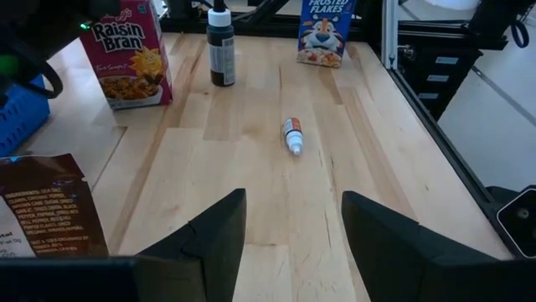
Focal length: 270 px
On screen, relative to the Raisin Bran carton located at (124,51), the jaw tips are lower.
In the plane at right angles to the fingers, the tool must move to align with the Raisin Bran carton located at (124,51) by 166 millimetres to the left and 59 millimetres up.
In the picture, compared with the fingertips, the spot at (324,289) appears lower.
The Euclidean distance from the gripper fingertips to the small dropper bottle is 187 millimetres.
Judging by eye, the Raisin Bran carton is 286 millimetres from the camera.
